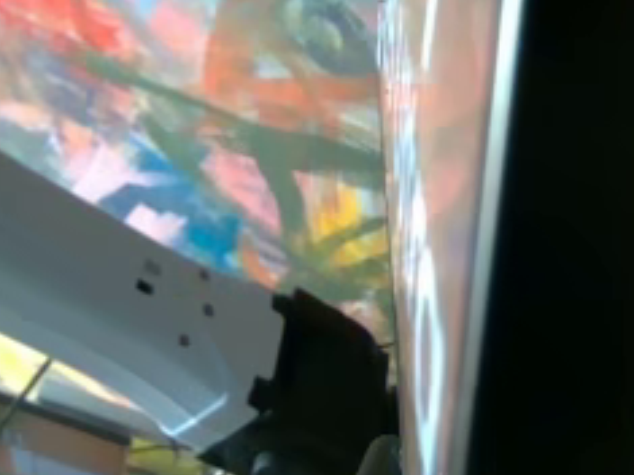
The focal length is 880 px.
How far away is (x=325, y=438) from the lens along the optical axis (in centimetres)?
38.7

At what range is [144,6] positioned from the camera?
3.301 ft

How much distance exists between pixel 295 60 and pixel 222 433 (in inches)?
27.96

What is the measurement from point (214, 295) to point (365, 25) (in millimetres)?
649

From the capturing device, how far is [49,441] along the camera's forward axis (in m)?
1.82

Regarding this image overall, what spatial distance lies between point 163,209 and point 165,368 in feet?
3.27

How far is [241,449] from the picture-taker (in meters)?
0.39

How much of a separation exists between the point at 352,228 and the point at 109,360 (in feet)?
3.05

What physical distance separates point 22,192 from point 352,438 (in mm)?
170

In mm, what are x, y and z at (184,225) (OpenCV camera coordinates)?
(-195, -20, 1360)

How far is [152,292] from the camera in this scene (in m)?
0.36

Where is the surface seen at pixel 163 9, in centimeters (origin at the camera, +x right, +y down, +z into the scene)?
(-17.1, -25.9, 100.4)

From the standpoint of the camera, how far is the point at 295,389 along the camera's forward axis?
1.258ft

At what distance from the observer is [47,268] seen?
33.8 cm

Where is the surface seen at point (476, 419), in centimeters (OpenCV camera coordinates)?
(0.8, 1.0, 4.6)

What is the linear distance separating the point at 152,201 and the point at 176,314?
986 mm

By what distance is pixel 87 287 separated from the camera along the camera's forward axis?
345 mm

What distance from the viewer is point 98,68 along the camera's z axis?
111.1 centimetres
